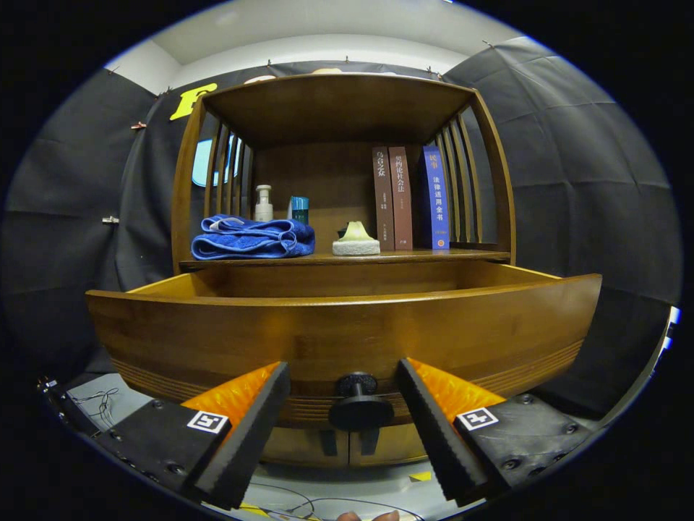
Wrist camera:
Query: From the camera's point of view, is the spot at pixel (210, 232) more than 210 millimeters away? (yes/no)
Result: yes
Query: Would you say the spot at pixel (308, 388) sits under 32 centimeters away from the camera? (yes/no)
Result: yes
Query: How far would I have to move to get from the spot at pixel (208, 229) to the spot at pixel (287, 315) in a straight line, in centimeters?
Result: About 28.8 centimeters, straight-line.
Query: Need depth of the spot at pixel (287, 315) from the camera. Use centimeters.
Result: About 13.5 centimeters from the camera.
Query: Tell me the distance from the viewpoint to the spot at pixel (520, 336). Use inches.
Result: Its depth is about 5.7 inches.
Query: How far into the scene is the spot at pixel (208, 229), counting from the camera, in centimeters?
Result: Roughly 33.3 centimeters.
